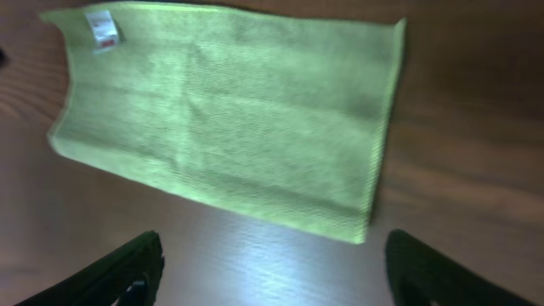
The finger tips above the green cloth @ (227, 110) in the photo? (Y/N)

N.

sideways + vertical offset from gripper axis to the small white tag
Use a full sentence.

In the wrist camera view, aligning the jaws with the small white tag takes a move of 171 mm left and 77 mm up.

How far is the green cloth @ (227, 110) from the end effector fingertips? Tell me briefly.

Distance from the fingertips to the green cloth: 156 mm.

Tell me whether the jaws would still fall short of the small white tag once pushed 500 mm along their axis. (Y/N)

N

